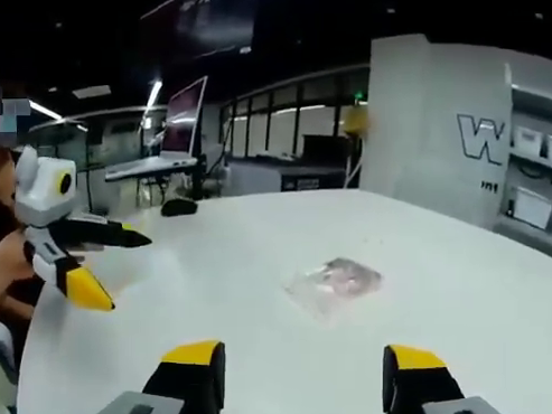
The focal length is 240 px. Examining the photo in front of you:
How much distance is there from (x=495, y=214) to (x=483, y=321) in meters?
2.183

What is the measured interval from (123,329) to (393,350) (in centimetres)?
23.9

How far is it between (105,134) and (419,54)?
5.085 m

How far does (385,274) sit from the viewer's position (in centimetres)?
32.2

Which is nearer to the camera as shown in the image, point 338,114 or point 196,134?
point 196,134

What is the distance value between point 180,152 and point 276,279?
1.696 ft

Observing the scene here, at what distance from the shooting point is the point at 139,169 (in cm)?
54.8

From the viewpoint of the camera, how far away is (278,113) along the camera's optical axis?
4.510 metres

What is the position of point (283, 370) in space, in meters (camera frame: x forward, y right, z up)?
(0.159, 0.004, -0.133)

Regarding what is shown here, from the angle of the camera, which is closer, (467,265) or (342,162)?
(467,265)

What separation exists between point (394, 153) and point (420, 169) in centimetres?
33.5

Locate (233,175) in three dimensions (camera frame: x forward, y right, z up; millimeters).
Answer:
(2916, -531, 404)

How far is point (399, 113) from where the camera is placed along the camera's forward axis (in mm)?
2254

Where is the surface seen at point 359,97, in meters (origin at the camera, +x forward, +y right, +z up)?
(3.174, 1.221, 1.699)

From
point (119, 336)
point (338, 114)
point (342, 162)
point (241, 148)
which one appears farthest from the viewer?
point (241, 148)

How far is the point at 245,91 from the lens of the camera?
463.2 cm

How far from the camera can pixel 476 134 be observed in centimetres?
169.8

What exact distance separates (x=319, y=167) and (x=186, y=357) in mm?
2564

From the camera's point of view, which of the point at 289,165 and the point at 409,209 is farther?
the point at 289,165

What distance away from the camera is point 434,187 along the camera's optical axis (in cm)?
202.5

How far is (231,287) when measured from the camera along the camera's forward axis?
0.280 metres

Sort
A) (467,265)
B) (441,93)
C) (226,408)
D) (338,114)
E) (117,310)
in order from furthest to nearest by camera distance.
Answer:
(338,114), (441,93), (467,265), (117,310), (226,408)

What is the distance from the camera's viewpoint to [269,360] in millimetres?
170
